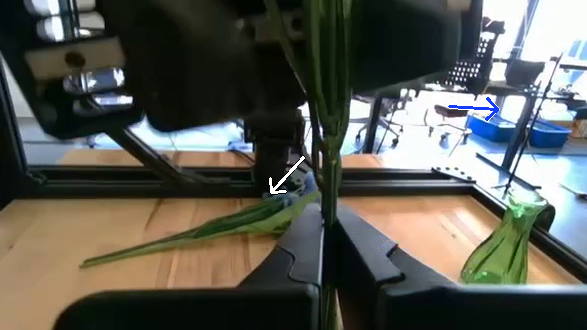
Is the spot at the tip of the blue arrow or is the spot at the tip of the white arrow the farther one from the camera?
spot at the tip of the blue arrow
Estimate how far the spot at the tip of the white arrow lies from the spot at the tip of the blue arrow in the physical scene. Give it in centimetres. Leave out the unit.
402.6
